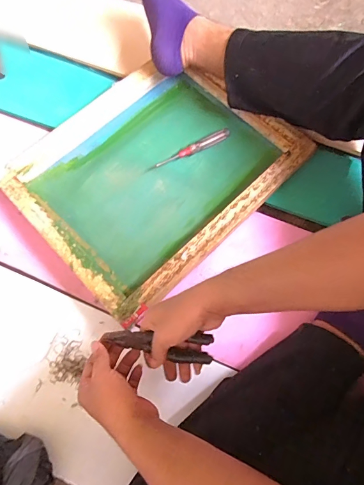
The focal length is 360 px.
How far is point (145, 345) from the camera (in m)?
0.48
